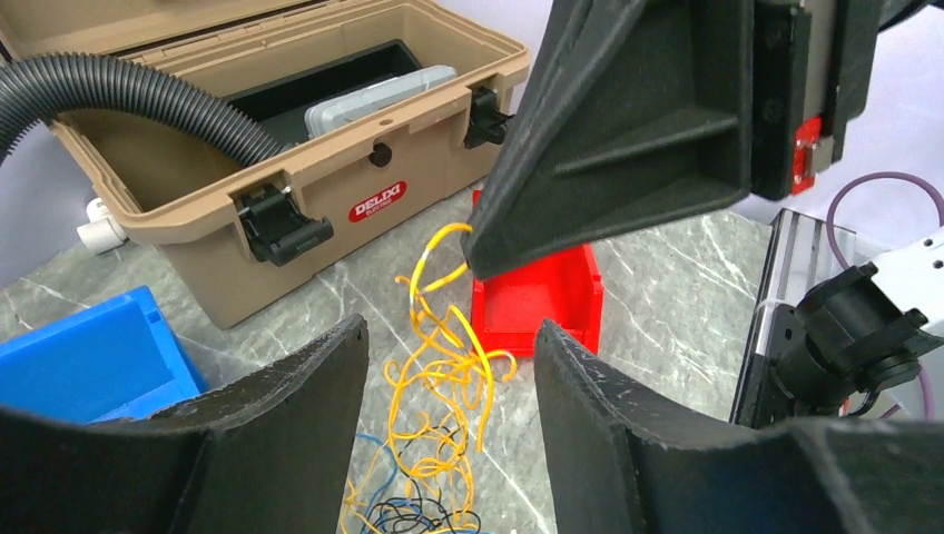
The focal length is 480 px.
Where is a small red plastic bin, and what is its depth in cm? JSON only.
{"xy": [552, 289], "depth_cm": 54.5}
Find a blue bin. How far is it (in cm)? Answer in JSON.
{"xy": [99, 367], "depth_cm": 38.5}
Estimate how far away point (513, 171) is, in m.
0.13
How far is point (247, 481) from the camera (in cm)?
6.9
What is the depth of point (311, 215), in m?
0.46
